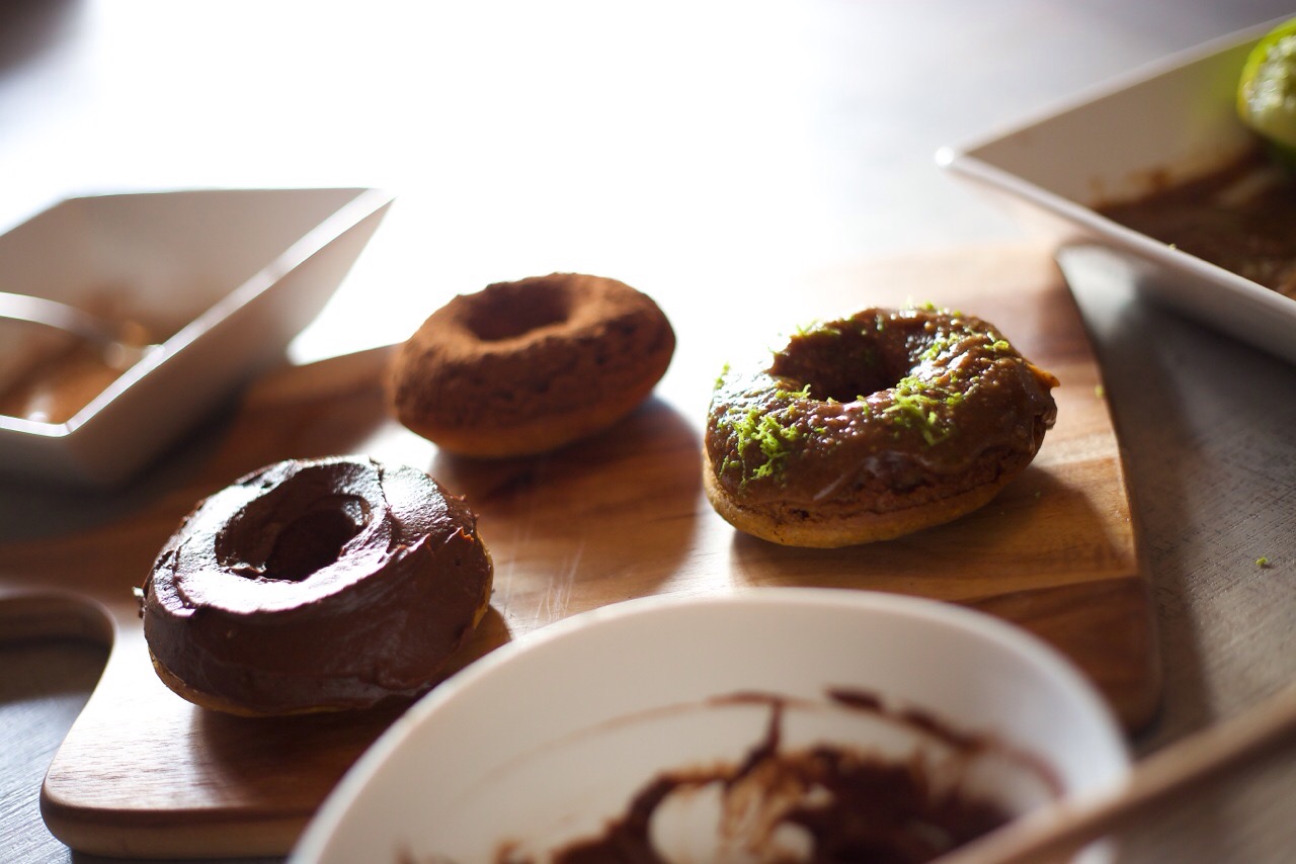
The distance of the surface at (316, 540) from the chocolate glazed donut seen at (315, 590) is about 1.5 inches.
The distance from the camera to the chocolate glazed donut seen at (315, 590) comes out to 14.2 inches.
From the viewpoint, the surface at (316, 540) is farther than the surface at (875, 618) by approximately 4.5 inches.
